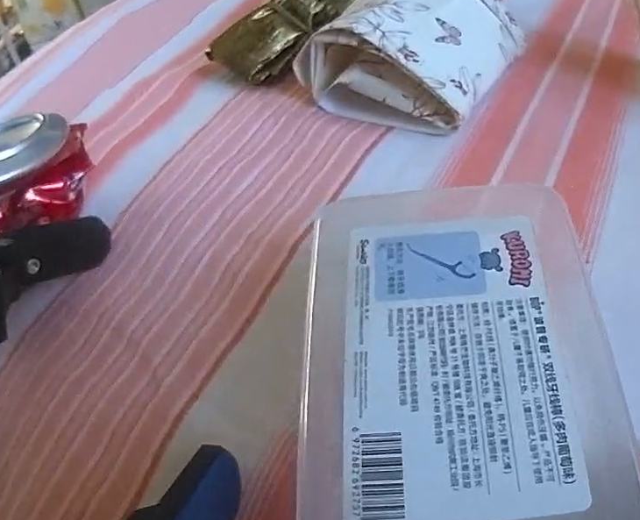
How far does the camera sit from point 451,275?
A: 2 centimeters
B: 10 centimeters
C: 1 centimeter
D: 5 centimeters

B

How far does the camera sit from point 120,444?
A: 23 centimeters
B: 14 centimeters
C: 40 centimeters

B

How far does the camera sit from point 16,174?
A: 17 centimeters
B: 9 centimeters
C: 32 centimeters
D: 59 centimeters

A

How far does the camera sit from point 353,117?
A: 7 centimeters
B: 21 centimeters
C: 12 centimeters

B

